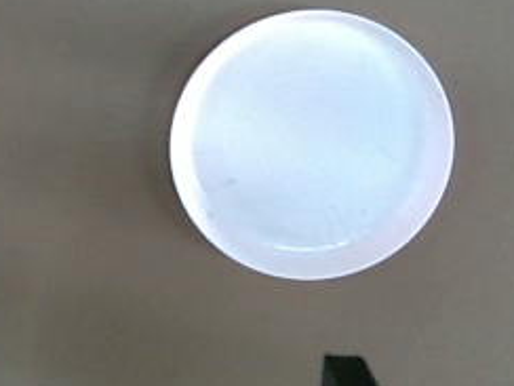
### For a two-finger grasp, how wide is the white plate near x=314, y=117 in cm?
18.5

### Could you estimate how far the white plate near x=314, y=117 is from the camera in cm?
54.6

